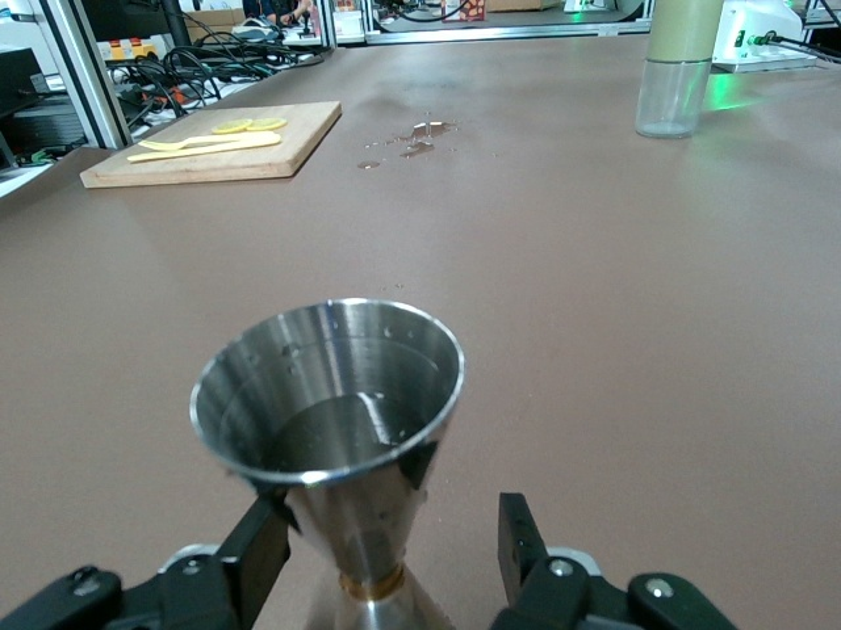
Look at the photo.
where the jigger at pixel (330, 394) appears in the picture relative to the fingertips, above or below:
Above.
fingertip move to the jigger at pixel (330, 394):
Left 11mm / up 50mm / back 46mm.
